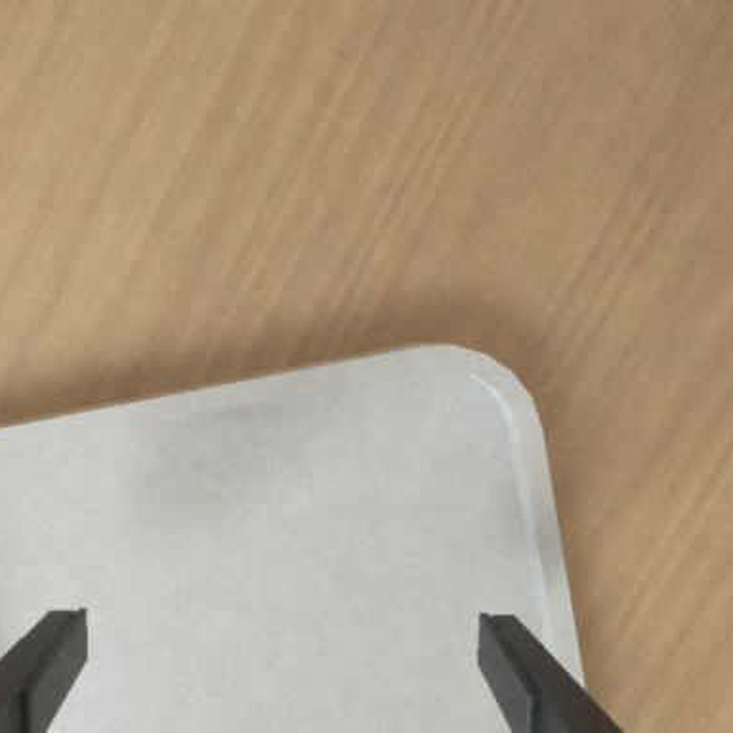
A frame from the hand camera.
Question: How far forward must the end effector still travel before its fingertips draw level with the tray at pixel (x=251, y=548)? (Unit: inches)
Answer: 0.8

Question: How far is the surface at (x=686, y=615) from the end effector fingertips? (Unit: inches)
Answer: 3.8

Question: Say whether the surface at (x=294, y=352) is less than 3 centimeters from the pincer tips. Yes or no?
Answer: no

